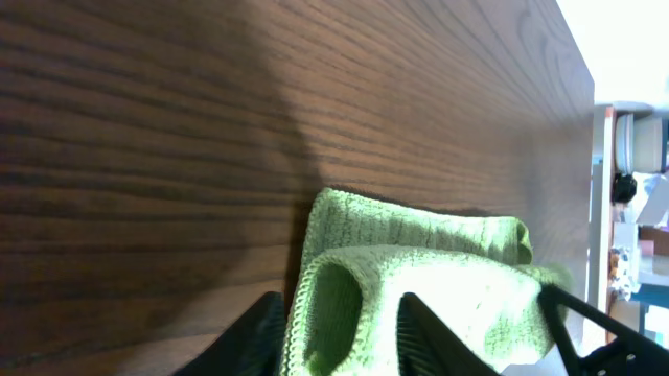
lateral gap from the fingertips to the loosely green microfibre cloth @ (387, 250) (mm; count left as positive):
-21
the loosely green microfibre cloth depth along approach from the gripper tips (mm):
40
